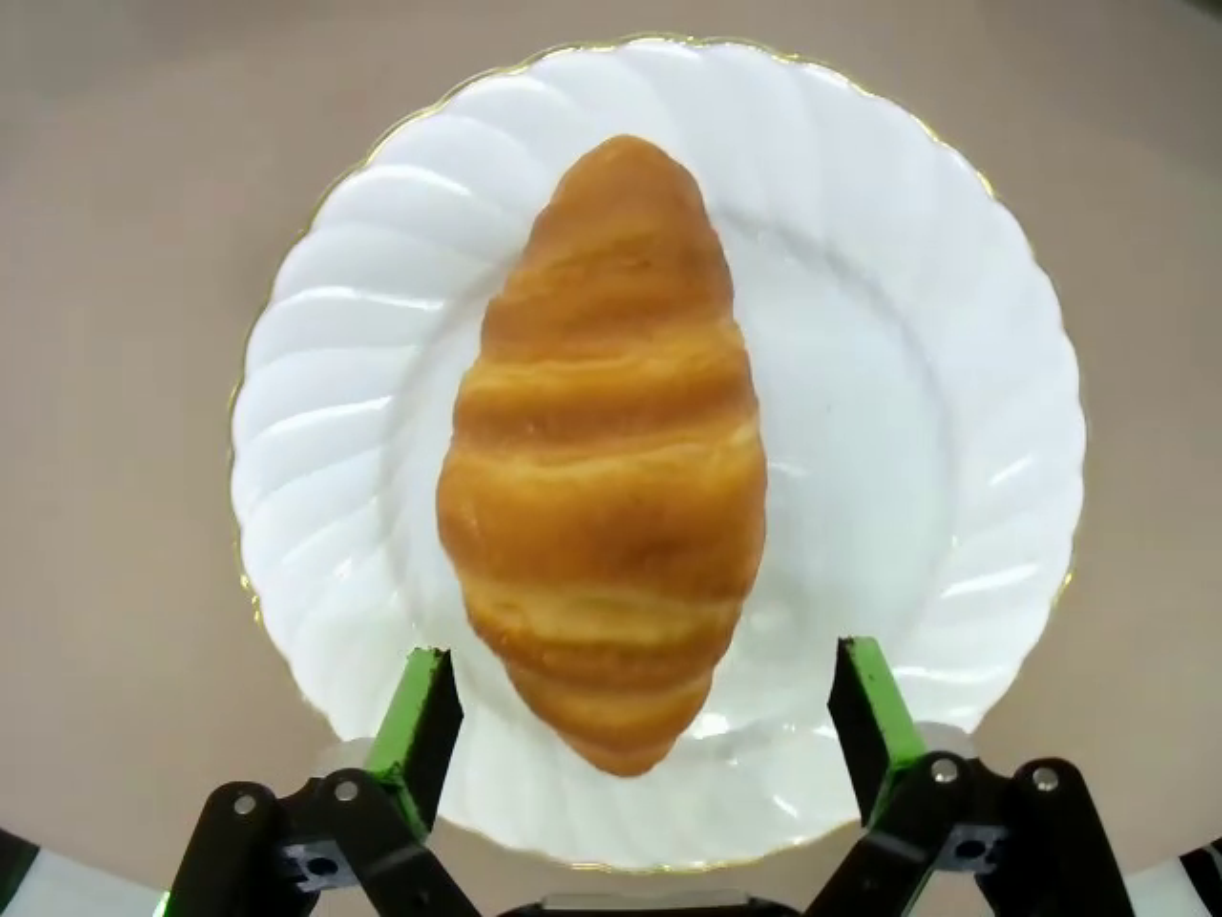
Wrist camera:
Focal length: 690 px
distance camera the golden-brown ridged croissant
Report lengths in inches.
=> 5
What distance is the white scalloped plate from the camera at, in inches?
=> 6
